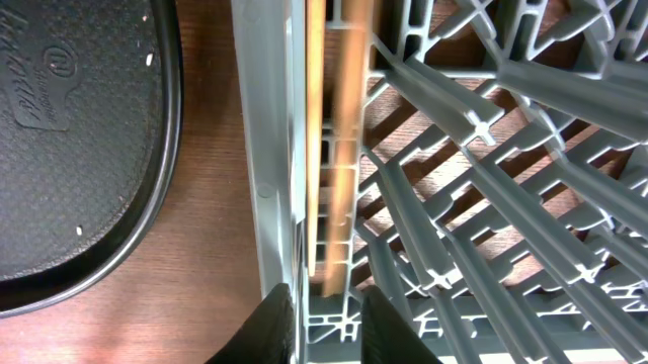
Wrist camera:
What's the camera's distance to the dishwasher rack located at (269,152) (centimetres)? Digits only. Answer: 8.2
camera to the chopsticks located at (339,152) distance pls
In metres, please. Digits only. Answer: 0.173
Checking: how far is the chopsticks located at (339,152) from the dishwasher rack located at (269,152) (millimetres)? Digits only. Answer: 94
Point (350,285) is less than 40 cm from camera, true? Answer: Yep
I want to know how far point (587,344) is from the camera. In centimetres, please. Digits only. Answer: 25.4
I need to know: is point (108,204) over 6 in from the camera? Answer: Yep
